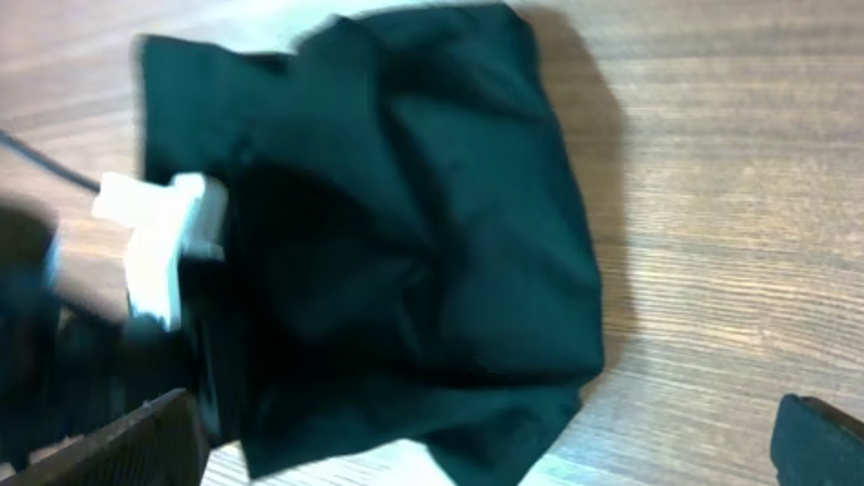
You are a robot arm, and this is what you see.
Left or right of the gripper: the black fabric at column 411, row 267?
left
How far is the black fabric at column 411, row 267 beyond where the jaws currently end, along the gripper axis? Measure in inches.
8.5
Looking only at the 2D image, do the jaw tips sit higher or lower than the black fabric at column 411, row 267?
lower
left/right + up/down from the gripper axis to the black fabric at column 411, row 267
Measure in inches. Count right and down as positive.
-2.0, 3.9
